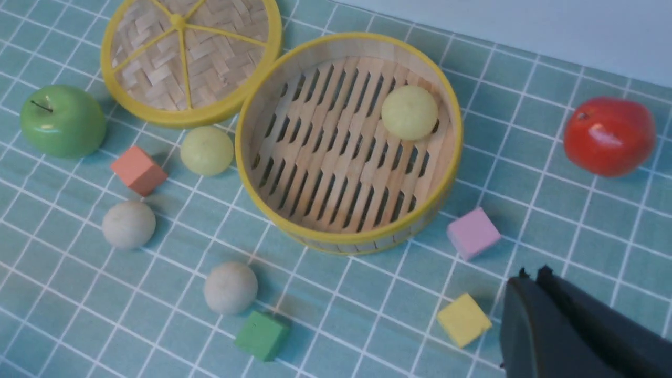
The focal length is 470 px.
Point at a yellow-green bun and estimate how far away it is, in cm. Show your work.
Pixel: (409, 112)
Opposite edges: (381, 112), (437, 112)
Size in the image = 437 - 381 = 56 px
Real size: about 5.2 cm
Depth = focal length * real size / size in the image = 470 * 5.2 / 56 = 43.6 cm
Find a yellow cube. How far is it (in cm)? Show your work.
Pixel: (463, 319)
Opposite edges: (447, 332), (479, 308)
Size in the image = sqrt((479 - 447)^2 + (332 - 308)^2) = 40 px
Real size: about 3.5 cm
Depth = focal length * real size / size in the image = 470 * 3.5 / 40 = 41.1 cm
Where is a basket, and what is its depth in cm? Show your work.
Pixel: (348, 185)
Opposite edges: (239, 120), (457, 164)
Size in the image = sqrt((457 - 239)^2 + (164 - 120)^2) = 222 px
Real size: about 21.5 cm
Depth = focal length * real size / size in the image = 470 * 21.5 / 222 = 45.5 cm
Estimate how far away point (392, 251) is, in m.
0.47
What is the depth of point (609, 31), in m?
0.44
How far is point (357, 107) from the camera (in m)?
0.49
